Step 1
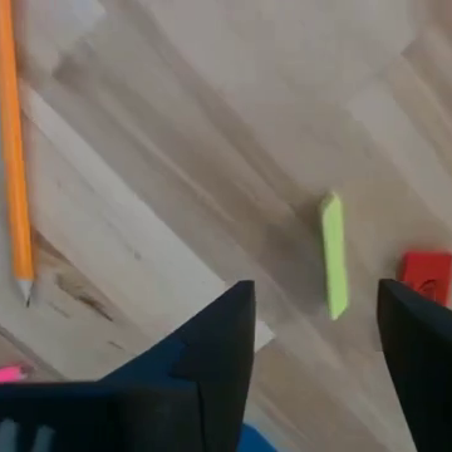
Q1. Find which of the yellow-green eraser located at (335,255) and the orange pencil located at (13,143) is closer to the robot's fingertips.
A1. It would be the yellow-green eraser.

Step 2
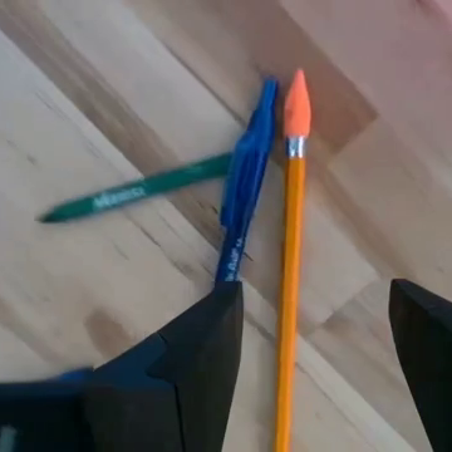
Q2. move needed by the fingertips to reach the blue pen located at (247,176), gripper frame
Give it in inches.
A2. The blue pen located at (247,176) is 1.0 in left, 0.7 in up and 2.6 in forward.

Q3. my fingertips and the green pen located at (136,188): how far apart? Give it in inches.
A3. The gap is 3.9 in.

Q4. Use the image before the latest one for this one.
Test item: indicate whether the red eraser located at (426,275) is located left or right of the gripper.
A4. Right.

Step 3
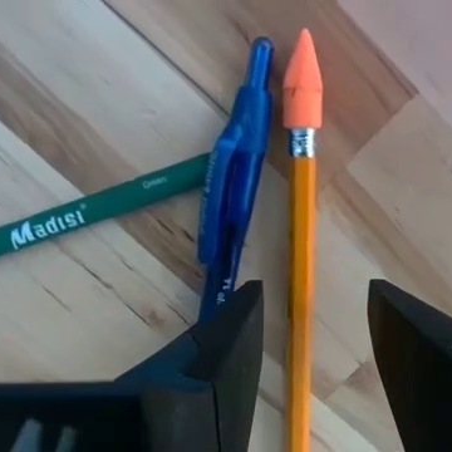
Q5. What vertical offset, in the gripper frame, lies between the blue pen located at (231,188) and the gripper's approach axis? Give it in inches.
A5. A correction of 1.0 in up.

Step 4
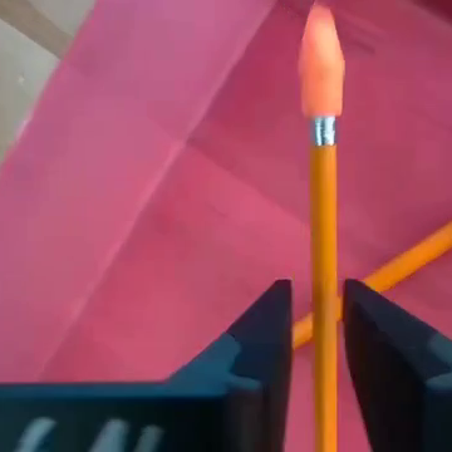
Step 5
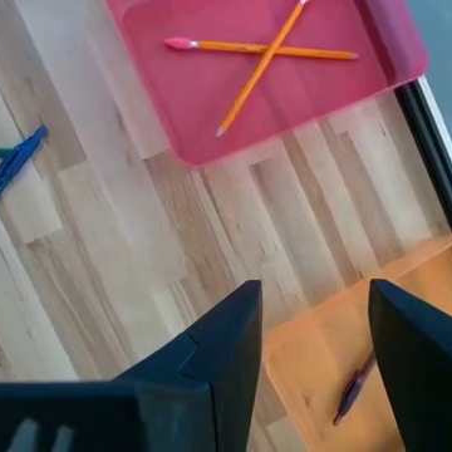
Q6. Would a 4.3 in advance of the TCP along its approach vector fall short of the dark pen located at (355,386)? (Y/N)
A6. Y

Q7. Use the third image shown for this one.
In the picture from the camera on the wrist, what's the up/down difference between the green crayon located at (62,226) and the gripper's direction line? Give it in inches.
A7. Jog 0.6 in up.

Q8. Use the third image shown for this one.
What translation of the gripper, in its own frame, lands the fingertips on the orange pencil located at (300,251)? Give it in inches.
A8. Move 0.2 in left, 0.3 in up and 0.4 in forward.

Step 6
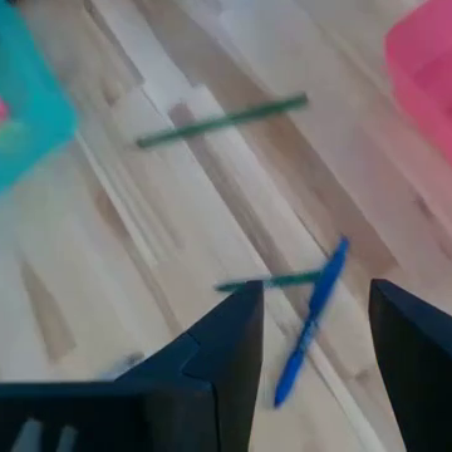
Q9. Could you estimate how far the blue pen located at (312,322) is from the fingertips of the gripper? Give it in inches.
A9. Approximately 8.5 in.

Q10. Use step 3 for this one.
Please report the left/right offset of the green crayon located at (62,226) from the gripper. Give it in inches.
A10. Should be 2.9 in left.

